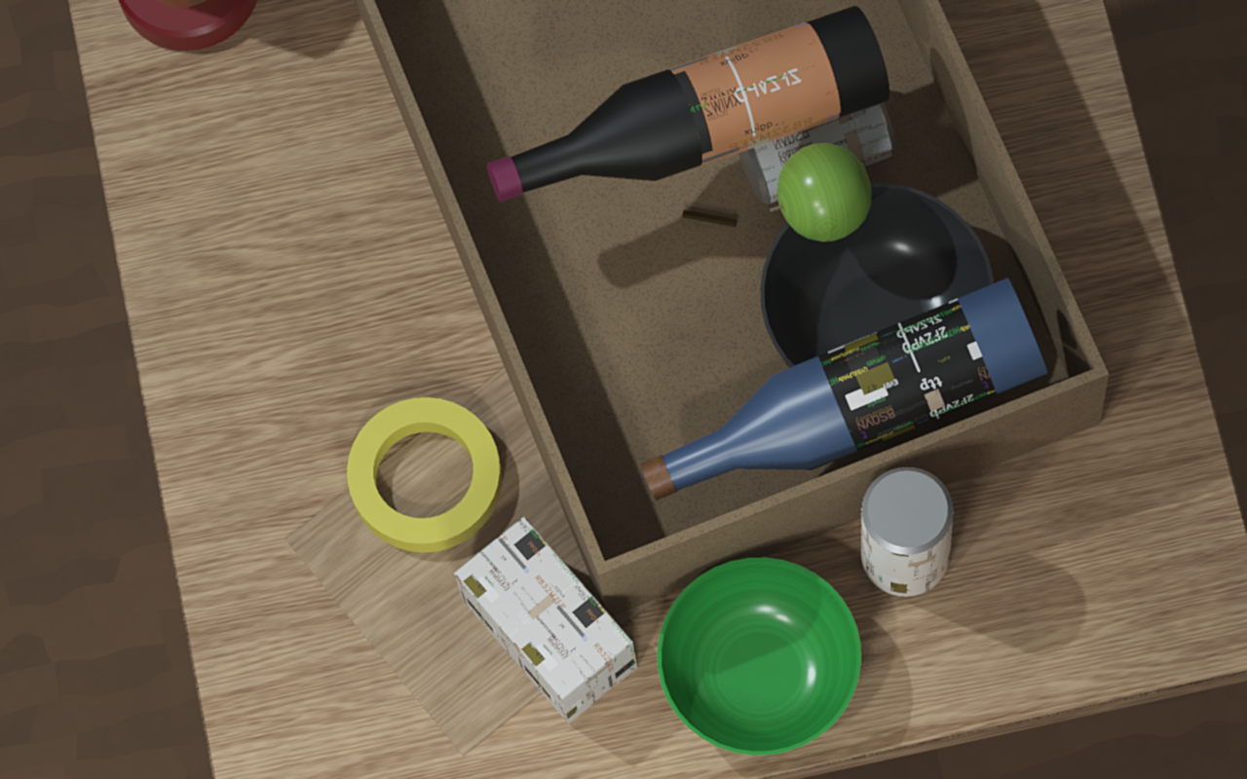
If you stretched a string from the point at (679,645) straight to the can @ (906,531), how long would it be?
roughly 0.20 m

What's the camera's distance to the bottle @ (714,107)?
I'd estimate 3.24 m.

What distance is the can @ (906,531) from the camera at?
I'd estimate 3.18 m.

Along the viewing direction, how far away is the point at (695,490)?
Depth: 3.32 m.

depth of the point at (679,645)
Maybe 3.26 m.

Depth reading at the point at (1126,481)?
The point at (1126,481) sits about 3.31 m away.

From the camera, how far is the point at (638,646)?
It's about 3.28 m away.

